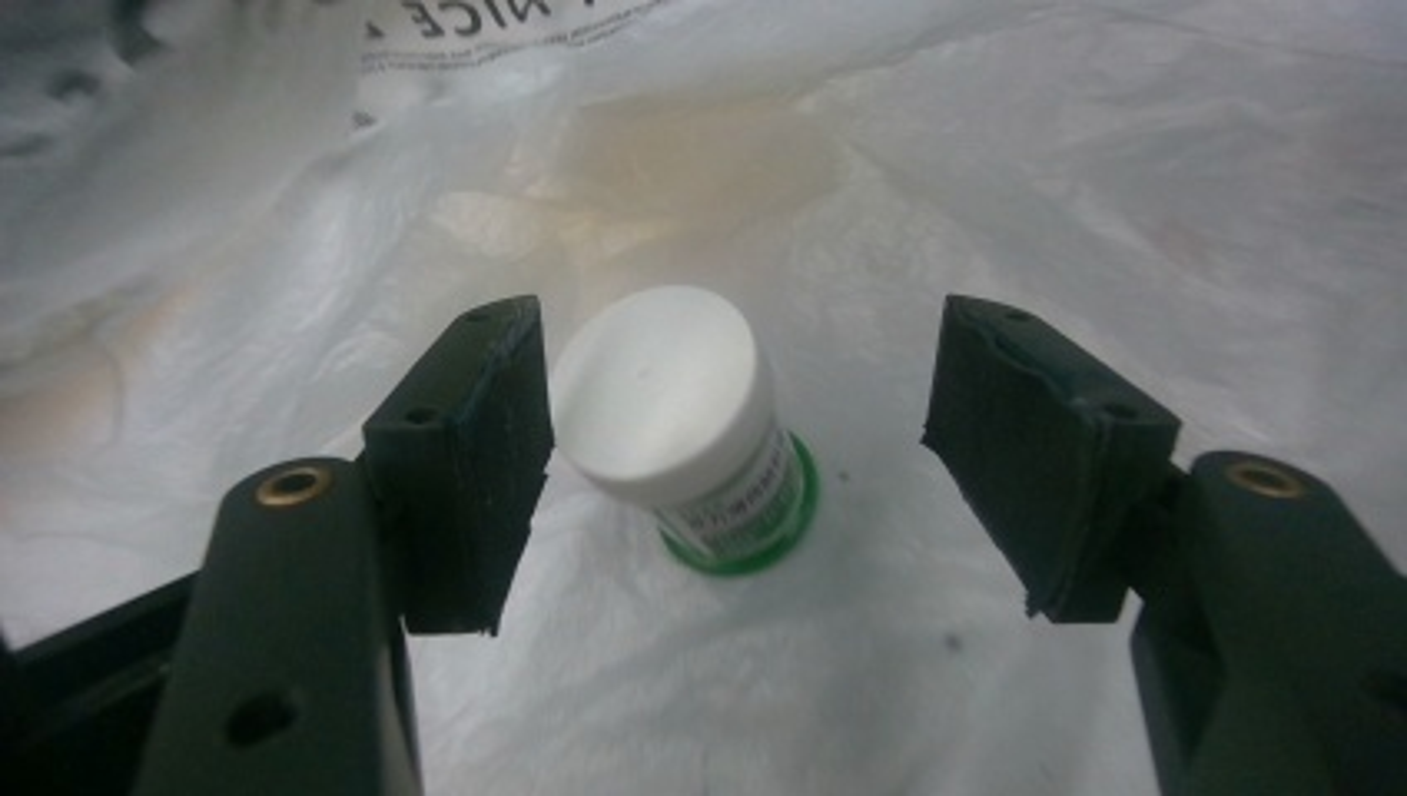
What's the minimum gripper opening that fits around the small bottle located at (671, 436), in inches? 1.3
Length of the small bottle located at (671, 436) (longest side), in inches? 2.5
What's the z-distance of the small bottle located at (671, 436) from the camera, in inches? 4.7
